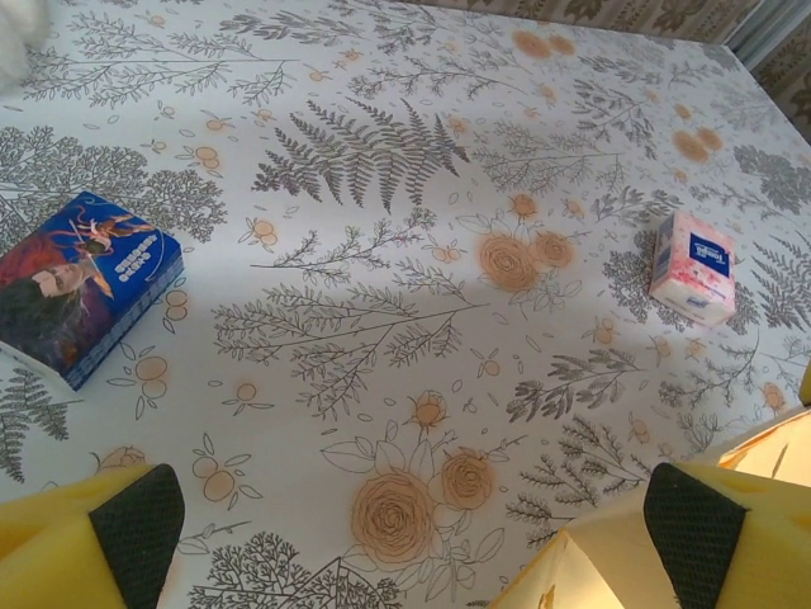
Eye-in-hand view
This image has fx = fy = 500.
- the blue carton at (76, 286) distance from fingertips: 178 mm
